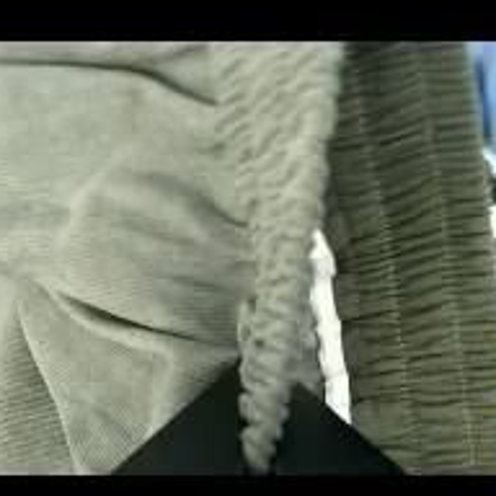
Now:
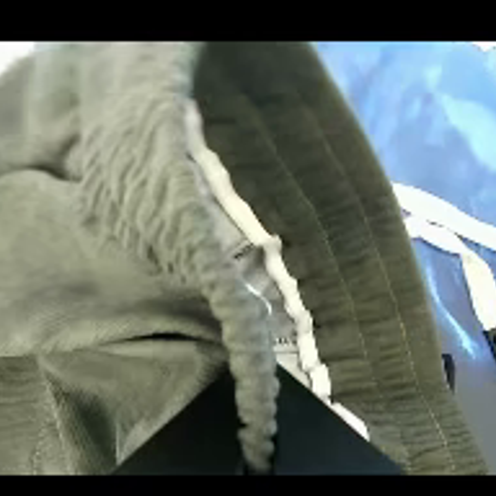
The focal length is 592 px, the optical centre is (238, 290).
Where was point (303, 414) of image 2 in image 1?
on the gripper
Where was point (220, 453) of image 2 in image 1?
on the gripper
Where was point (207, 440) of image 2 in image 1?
on the gripper
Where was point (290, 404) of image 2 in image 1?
on the gripper
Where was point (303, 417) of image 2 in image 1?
on the gripper
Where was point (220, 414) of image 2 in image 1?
on the gripper
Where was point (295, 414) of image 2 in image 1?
on the gripper
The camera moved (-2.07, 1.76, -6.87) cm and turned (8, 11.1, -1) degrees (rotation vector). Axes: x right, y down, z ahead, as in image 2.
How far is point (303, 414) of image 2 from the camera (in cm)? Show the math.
In image 1: it moves with the camera, so can't triangulate
Estimated depth ≈ 14.8 cm
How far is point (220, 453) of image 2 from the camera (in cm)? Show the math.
In image 1: it moves with the camera, so can't triangulate
Estimated depth ≈ 12.9 cm
